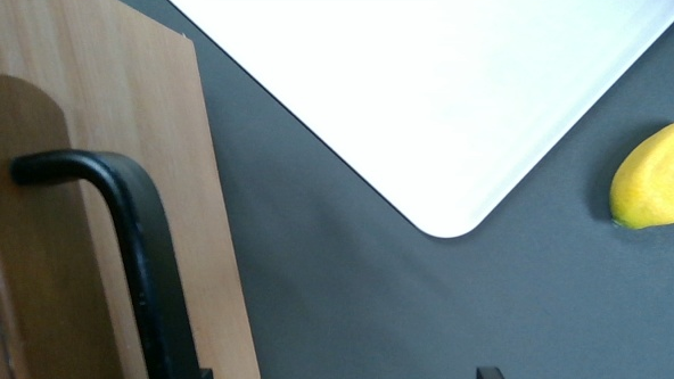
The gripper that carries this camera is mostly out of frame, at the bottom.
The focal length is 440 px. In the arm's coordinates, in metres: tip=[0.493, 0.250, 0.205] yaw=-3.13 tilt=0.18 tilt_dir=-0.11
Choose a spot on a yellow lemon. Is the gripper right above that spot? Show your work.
Yellow lemon: pixel (671, 174)
Spot straight below the gripper: (405, 259)
Error right in the image ≈ 0.183 m
Error up in the image ≈ 0.068 m
Image right, in the arm's axes = (cos(yaw), sin(yaw)) = (cos(-3.13), sin(-3.13)) = (-1.000, -0.012)
Image up, in the arm's axes = (-sin(yaw), cos(yaw)) = (0.012, -1.000)
Move = error right × image right + error up × image up = 0.183 × (-1.000, -0.012) + 0.068 × (0.012, -1.000) = (-0.182, -0.070) m
New position = tip + move = (0.493, 0.250) + (-0.182, -0.070) = (0.311, 0.180) m
Length of the move = √((-0.182)² + (-0.070)²) = 0.195 m
Lined up (within 0.02 m)? 0.195 ≥ 0.02, so no
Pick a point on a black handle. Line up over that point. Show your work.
Black handle: pixel (147, 293)
Spot straight below the gripper: (405, 259)
Error right in the image ≈ -0.036 m
Error up in the image ≈ 0.042 m (measured parallel to the ground, though from here the point appears below the landing spot)
Image right, in the arm's axes = (cos(yaw), sin(yaw)) = (cos(-3.13), sin(-3.13)) = (-1.000, -0.012)
Image up, in the arm's axes = (-sin(yaw), cos(yaw)) = (0.012, -1.000)
Move = error right × image right + error up × image up = -0.036 × (-1.000, -0.012) + 0.042 × (0.012, -1.000) = (0.037, -0.042) m
New position = tip + move = (0.493, 0.250) + (0.037, -0.042) = (0.530, 0.208) m
Length of the move = √(0.037² + (-0.042)²) = 0.056 m
Already lined up (within 0.02 m)? 0.056 ≥ 0.02, so no
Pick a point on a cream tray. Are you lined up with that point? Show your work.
Cream tray: pixel (455, 65)
Spot straight below the gripper: (405, 259)
Error right in the image ≈ 0.041 m
Error up in the image ≈ 0.157 m
Image right, in the arm's axes = (cos(yaw), sin(yaw)) = (cos(-3.13), sin(-3.13)) = (-1.000, -0.012)
Image up, in the arm's axes = (-sin(yaw), cos(yaw)) = (0.012, -1.000)
Move = error right × image right + error up × image up = 0.041 × (-1.000, -0.012) + 0.157 × (0.012, -1.000) = (-0.039, -0.157) m
New position = tip + move = (0.493, 0.250) + (-0.039, -0.157) = (0.454, 0.093) m
Length of the move = √((-0.039)² + (-0.157)²) = 0.162 m
Lined up (within 0.02 m)? 0.162 ≥ 0.02, so no
